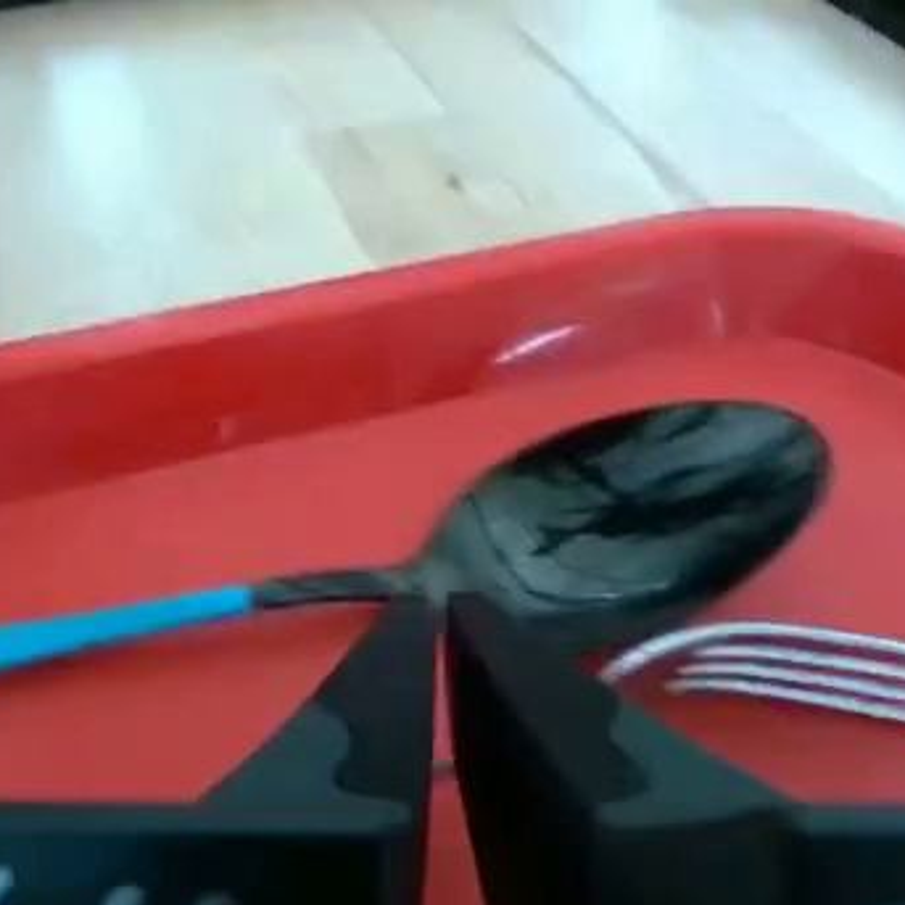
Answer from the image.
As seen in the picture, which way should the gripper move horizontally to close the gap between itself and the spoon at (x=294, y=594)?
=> left
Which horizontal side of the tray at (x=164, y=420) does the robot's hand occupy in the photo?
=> right
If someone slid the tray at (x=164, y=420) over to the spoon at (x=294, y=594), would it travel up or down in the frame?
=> down
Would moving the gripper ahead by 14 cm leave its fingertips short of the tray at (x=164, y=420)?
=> No.
